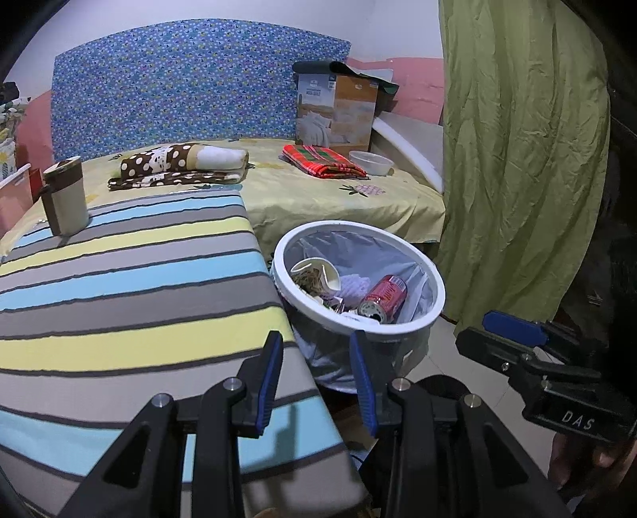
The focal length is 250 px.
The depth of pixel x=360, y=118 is 1.128 m.
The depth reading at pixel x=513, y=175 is 0.599 m.
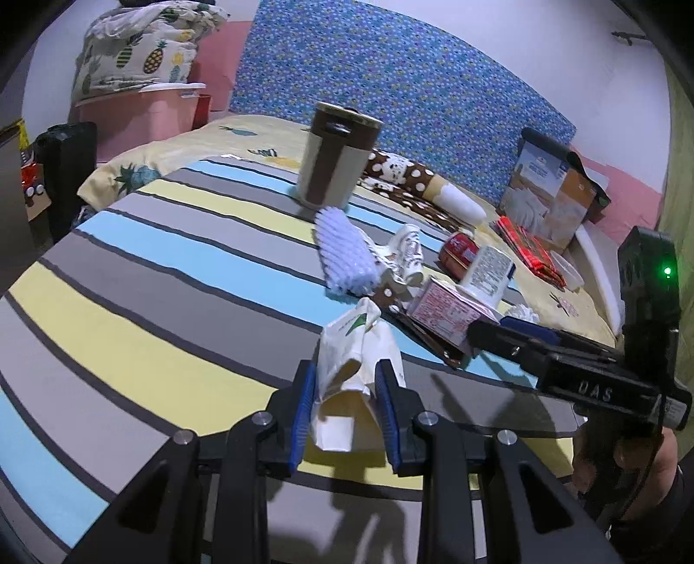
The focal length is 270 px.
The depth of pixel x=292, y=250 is 0.246 m.
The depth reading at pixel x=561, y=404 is 0.212 m.
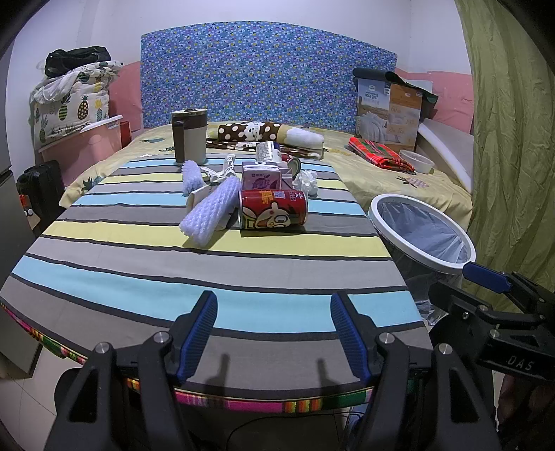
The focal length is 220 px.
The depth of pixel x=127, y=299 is 0.166 m.
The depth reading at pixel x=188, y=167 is 0.390 m.
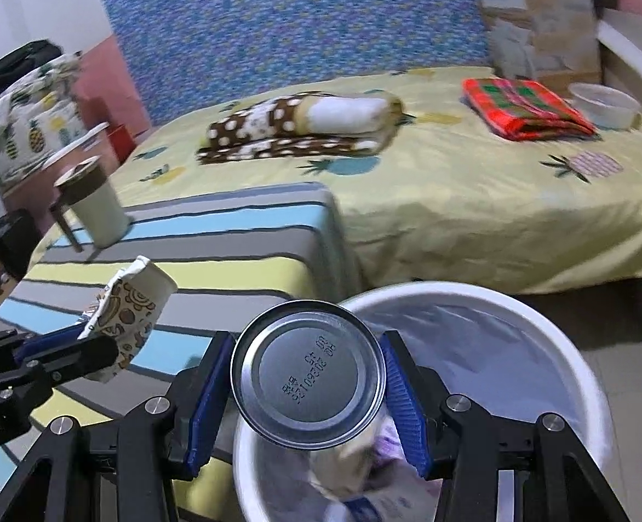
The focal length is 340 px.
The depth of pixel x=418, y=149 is 0.640 m.
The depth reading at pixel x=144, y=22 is 1.127 m.
